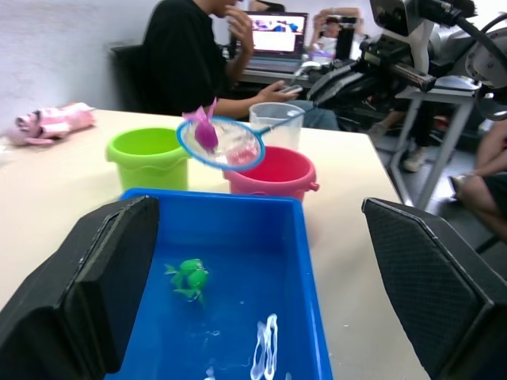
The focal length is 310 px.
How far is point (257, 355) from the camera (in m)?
0.25
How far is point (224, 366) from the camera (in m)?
0.24
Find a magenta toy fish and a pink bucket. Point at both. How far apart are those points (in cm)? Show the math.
Magenta toy fish: at (207, 138), depth: about 32.6 cm
Pink bucket: at (286, 173), depth: about 38.9 cm
Difference across the image: about 9.6 cm
Depth difference = 38.9 - 32.6 = 6.3 cm
Straight-line distance = sqrt(difference across the image^2 + depth difference^2) = sqrt(9.6^2 + 6.3^2) = 11.5 cm
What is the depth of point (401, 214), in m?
0.08
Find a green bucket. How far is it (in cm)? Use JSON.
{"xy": [150, 158], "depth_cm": 37.0}
